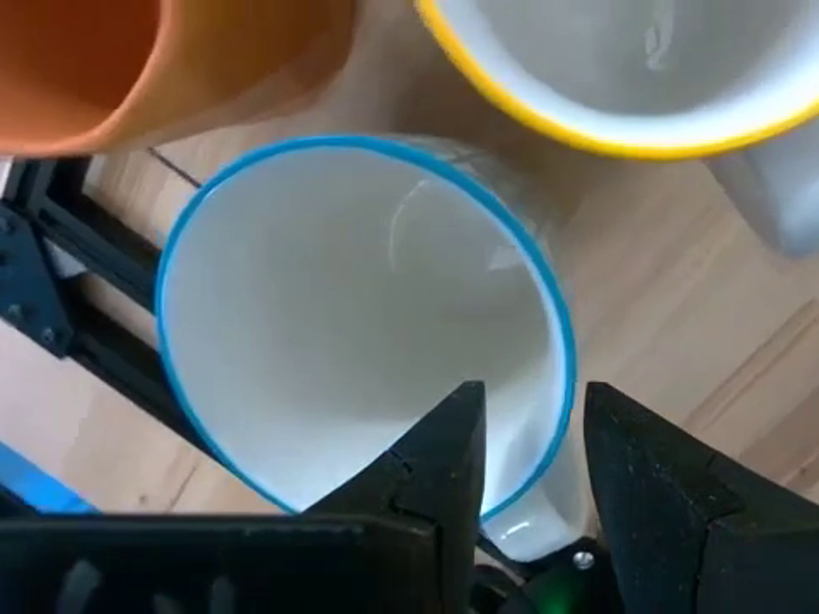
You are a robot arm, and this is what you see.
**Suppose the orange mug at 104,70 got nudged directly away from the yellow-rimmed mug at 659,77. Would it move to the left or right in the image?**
left

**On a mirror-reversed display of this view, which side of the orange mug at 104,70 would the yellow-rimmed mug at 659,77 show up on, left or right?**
left

